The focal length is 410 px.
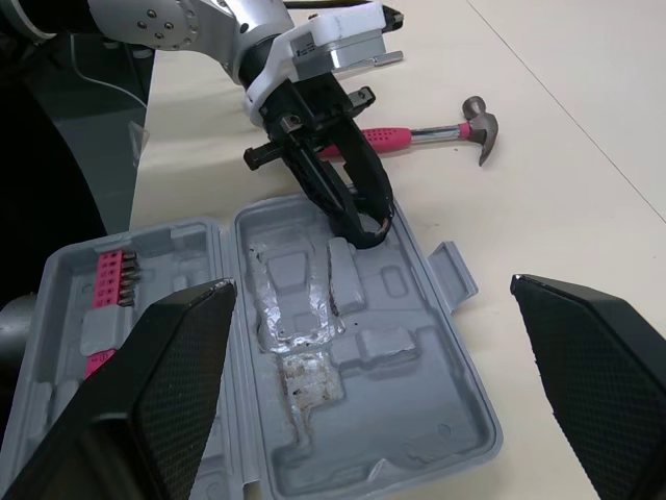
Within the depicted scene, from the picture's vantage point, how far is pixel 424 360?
23.8cm

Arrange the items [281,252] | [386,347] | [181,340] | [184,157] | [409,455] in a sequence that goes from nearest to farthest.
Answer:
[181,340] < [409,455] < [386,347] < [281,252] < [184,157]

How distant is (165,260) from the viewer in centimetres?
29.4

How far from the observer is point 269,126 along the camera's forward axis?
0.279 metres

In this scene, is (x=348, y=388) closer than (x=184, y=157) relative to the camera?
Yes

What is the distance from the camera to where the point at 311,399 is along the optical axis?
227 millimetres

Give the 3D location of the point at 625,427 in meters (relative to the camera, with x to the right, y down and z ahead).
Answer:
(0.045, 0.027, 0.064)

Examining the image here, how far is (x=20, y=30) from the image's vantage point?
0.284 meters

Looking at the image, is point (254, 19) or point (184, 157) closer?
point (254, 19)

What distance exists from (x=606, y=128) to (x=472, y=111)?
0.124 meters

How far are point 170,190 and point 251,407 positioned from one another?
0.697ft

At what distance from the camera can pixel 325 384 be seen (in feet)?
0.761

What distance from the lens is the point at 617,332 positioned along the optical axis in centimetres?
6.7

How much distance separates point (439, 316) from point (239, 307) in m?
0.124

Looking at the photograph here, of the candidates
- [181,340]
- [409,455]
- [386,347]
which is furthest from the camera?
[386,347]

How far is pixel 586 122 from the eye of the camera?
15.28 inches

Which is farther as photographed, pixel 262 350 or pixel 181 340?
pixel 262 350

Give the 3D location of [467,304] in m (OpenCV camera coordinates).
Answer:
(0.087, 0.035, 0.271)

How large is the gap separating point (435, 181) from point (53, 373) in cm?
29.9

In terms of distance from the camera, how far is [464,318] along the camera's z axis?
265mm

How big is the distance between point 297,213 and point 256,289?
70 millimetres

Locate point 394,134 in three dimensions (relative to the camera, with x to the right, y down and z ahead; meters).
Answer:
(0.052, -0.101, 0.360)

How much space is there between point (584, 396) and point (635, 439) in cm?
1.2
